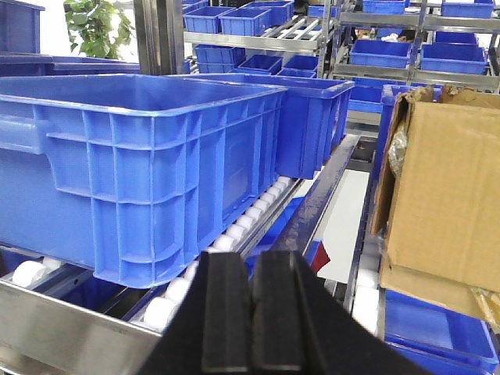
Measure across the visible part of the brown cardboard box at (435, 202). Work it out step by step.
True size ≈ 19.0 cm
Edge pixels: (435, 103), (435, 301)
Apparent size = 301 − 103 = 198 px
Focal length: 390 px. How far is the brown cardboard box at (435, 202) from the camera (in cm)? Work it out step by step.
Depth = focal length × true size ÷ apparent size = 390 × 19.0 ÷ 198 = 37.4 cm
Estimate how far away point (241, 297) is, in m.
0.092
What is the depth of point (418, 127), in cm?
34.7
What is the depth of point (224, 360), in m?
0.071
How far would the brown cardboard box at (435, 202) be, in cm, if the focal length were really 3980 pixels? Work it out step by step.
Depth = focal length × true size ÷ apparent size = 3980 × 19.0 ÷ 198 = 381.9 cm
